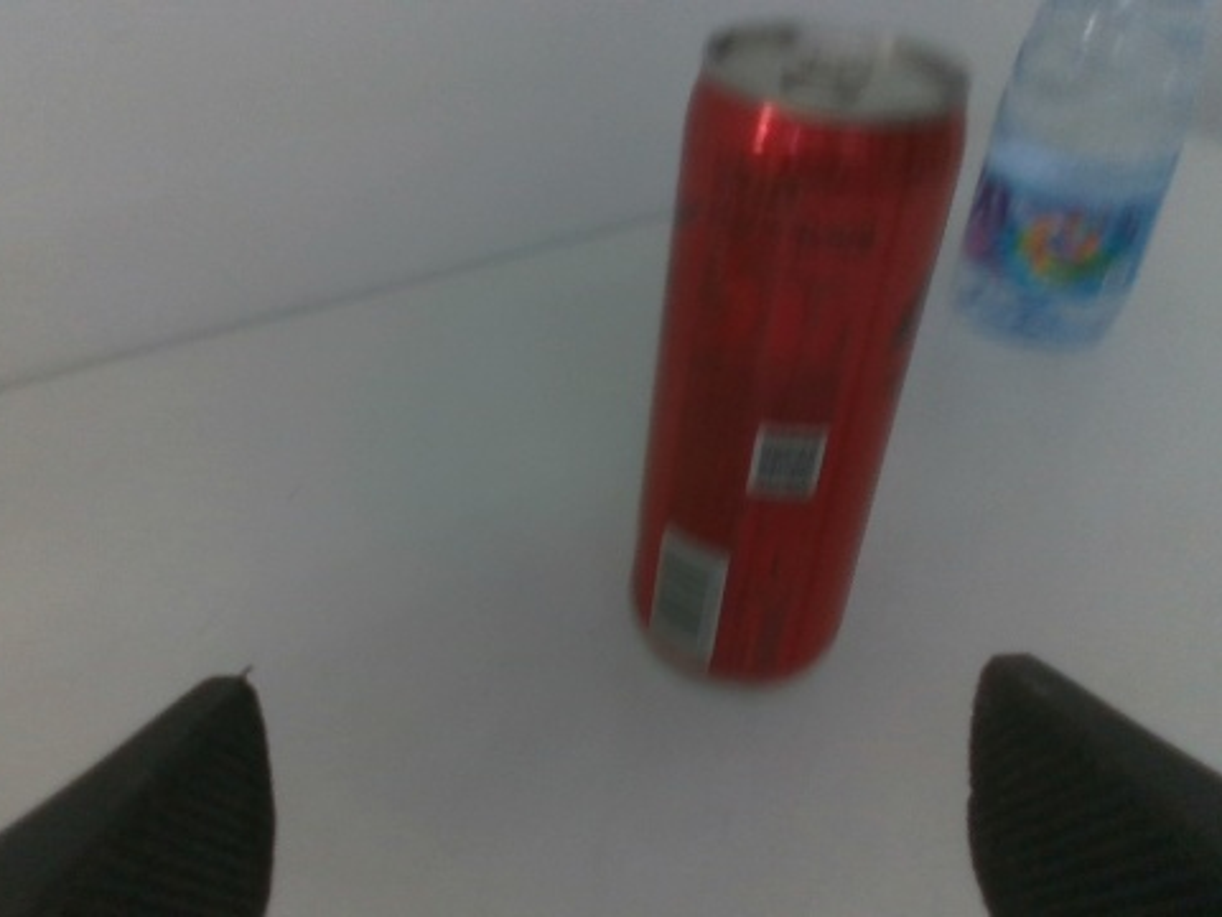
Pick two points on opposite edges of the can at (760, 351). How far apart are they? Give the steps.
Real span ~ 5.4 cm
Edges: (659, 338), (902, 370)
Span in pixels = sqrt((902 - 659)**2 + (370 - 338)**2) = 245 px
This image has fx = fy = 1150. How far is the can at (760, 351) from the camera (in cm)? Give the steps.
Depth = focal length * real span / span in pixels = 1150 * 5.4 / 245 = 25.3 cm
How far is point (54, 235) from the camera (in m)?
0.394
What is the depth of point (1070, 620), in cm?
32.4
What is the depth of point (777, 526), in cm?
26.9
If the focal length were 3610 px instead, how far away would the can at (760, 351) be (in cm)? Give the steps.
Depth = focal length * real span / span in pixels = 3610 * 5.4 / 245 = 79.6 cm
